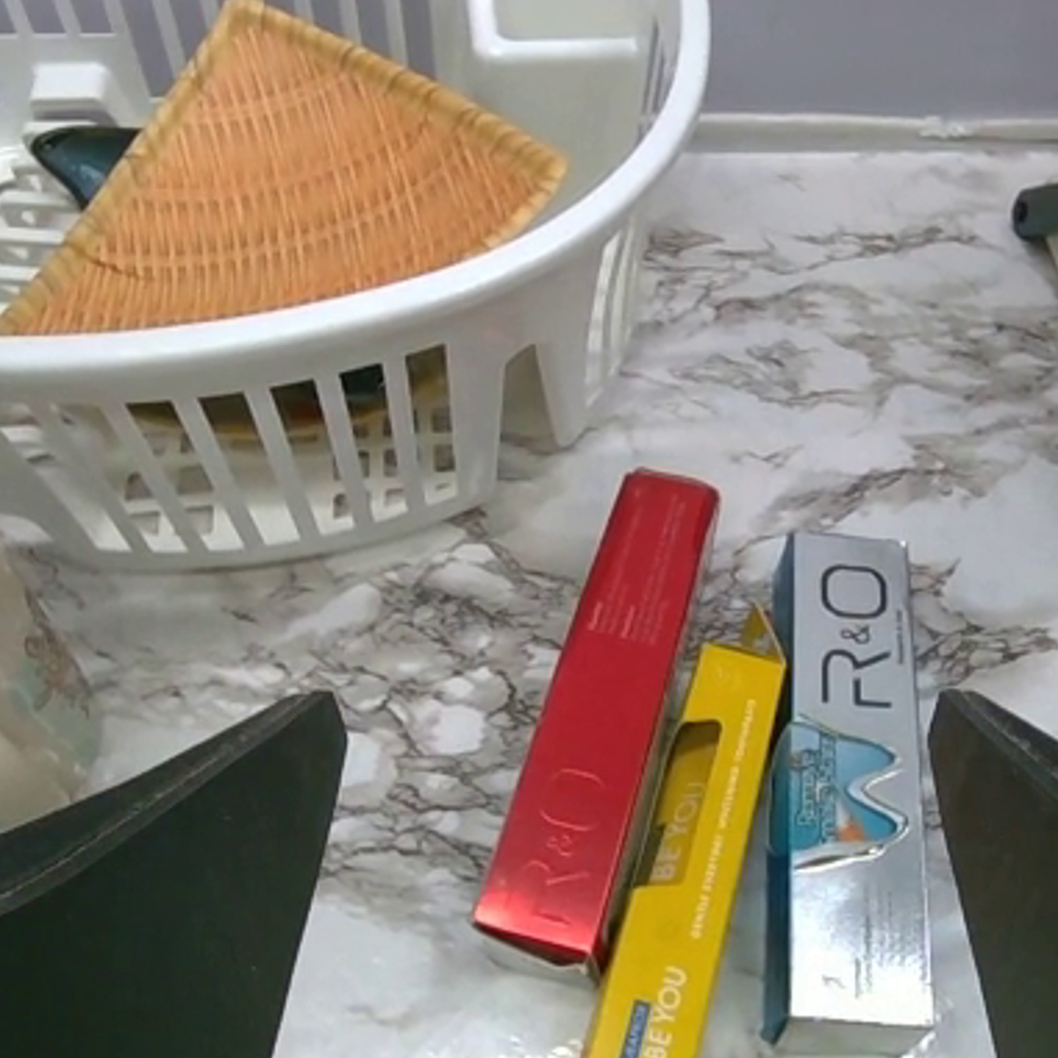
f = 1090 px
Query: Need depth of the red carton at (x=601, y=720) from the camera.
[A] 14.7 centimeters
[B] 23.6 centimeters
[C] 38.0 centimeters
Result: C
Query: What's the camera depth reading for the yellow carton at (x=690, y=862)?
[A] 19.8 centimeters
[B] 67.4 centimeters
[C] 36.5 centimeters
[D] 124.2 centimeters
Result: C
Query: I'd like to know the distance between the silver carton at (x=845, y=790) and the yellow carton at (x=690, y=862).
[A] 6.1 centimeters
[B] 9.7 centimeters
Result: A
Query: What width must the gripper clear to close on the red carton at (x=601, y=720)?
[A] 8.5 centimeters
[B] 4.5 centimeters
Result: B
